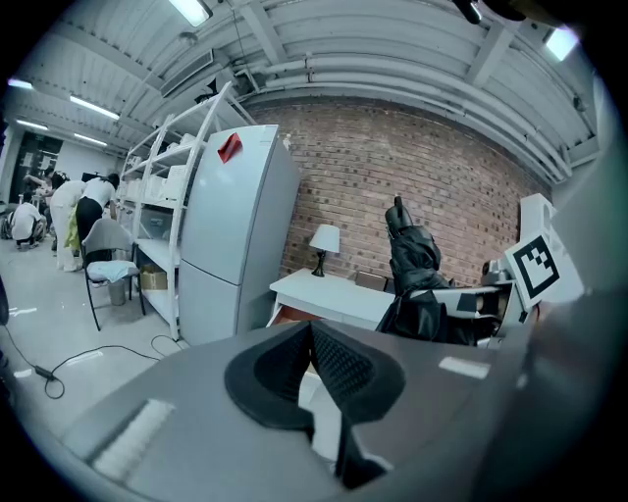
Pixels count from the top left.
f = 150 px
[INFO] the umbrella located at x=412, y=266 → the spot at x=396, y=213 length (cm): 9.4
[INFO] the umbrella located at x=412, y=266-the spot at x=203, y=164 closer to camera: umbrella located at x=412, y=266
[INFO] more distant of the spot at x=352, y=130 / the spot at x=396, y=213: spot at x=352, y=130
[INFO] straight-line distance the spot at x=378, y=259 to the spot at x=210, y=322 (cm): 123.6
